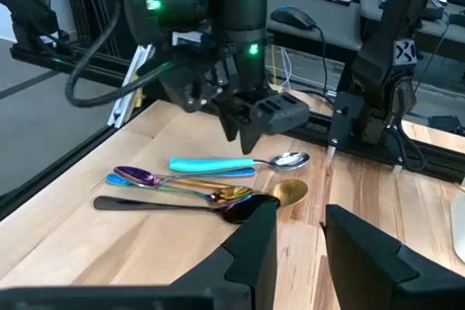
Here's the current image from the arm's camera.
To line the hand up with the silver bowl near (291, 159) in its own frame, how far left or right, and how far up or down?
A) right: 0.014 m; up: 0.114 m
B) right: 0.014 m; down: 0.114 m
B)
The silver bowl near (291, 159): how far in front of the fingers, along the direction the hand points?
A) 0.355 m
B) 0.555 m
A)
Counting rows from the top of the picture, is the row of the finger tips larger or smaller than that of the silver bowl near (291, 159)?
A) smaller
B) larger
B)
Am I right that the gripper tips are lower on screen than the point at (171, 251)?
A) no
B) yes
A)
